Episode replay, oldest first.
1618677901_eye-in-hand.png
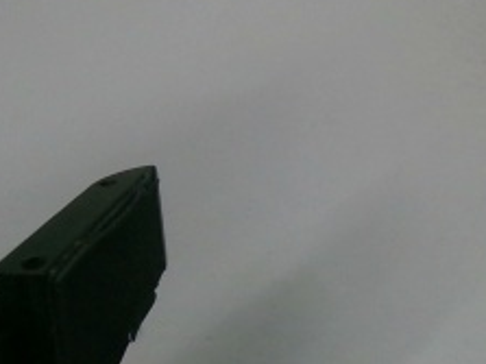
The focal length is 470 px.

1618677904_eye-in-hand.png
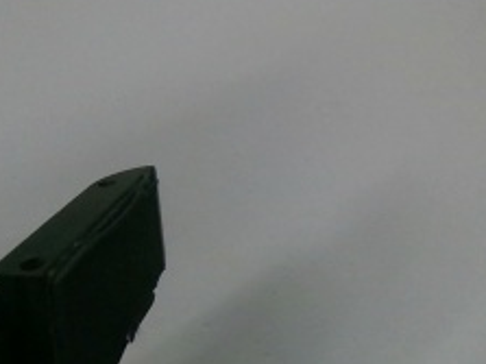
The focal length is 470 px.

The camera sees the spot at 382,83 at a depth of 18.6 cm.
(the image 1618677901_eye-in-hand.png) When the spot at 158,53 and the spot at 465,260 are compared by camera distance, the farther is the spot at 158,53.
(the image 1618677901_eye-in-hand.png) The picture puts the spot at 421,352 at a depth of 13.5 cm.
